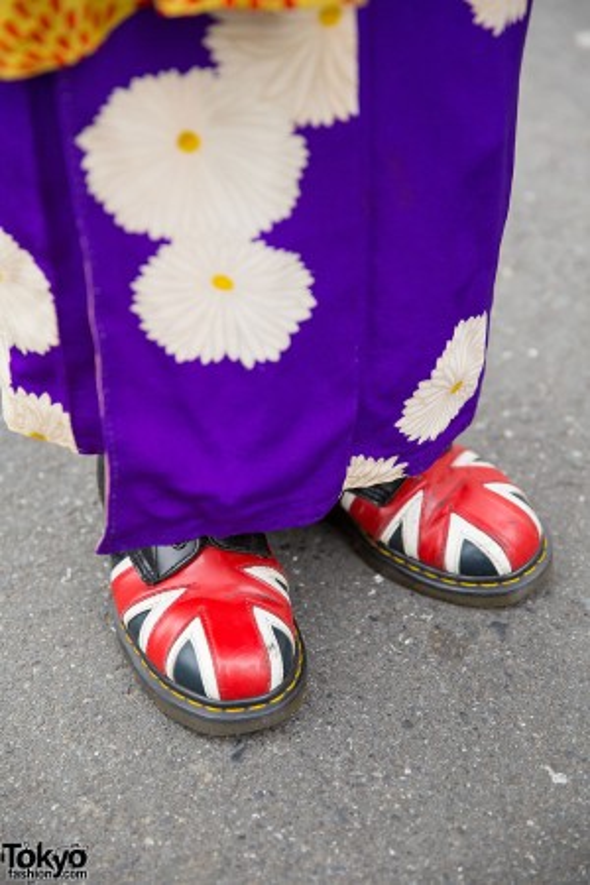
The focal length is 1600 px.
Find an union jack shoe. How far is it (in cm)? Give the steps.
Pixel: (451, 531)
Opposite edges: (337, 508), (549, 555)
Span in pixels = sqrt((549 - 337)**2 + (555 - 508)**2) = 217 px
Actual span ~ 13.5 cm
Distance = focal length * actual span / span in pixels = 1600 * 13.5 / 217 = 99.5 cm
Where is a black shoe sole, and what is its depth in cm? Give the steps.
Pixel: (447, 581)
Opposite edges: (329, 522), (539, 589)
Span in pixels = sqrt((539 - 329)**2 + (589 - 522)**2) = 220 px
Actual span ~ 13.7 cm
Distance = focal length * actual span / span in pixels = 1600 * 13.7 / 220 = 99.6 cm
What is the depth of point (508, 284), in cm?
132.1
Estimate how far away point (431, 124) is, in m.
0.809
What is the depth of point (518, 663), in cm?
96.0
